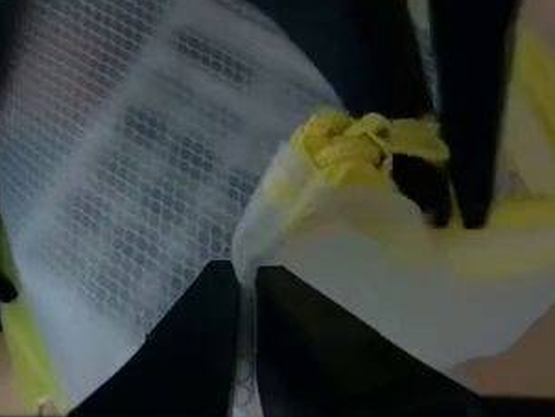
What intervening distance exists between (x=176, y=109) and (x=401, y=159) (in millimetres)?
137

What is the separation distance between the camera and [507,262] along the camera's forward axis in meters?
0.175

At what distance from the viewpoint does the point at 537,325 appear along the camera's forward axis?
0.204 metres

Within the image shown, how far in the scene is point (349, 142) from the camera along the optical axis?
0.117m

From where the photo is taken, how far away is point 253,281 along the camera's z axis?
0.315ft

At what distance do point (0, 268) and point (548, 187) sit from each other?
23.6 centimetres

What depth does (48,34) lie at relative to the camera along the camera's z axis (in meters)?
0.263

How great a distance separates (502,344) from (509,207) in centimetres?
4.7

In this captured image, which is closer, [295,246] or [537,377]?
[295,246]

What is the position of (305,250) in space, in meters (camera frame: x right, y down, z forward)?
(0.005, 0.008, 0.121)

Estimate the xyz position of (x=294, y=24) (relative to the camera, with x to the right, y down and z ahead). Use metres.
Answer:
(0.003, -0.040, 0.131)

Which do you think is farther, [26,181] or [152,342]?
[26,181]

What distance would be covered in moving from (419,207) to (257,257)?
45mm

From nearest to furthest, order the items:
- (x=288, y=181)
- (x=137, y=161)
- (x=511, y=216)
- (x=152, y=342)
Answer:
1. (x=152, y=342)
2. (x=288, y=181)
3. (x=511, y=216)
4. (x=137, y=161)

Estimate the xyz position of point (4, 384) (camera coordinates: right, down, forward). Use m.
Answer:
(-0.144, 0.094, 0.301)

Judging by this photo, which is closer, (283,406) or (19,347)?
(283,406)

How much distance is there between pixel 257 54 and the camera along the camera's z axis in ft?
0.790

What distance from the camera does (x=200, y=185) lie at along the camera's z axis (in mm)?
244

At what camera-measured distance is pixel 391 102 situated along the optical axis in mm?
134

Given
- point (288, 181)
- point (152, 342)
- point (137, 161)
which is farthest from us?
point (137, 161)

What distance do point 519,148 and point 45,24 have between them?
0.204 metres

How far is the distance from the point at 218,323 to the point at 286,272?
0.023m

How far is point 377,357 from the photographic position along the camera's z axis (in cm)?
7.1
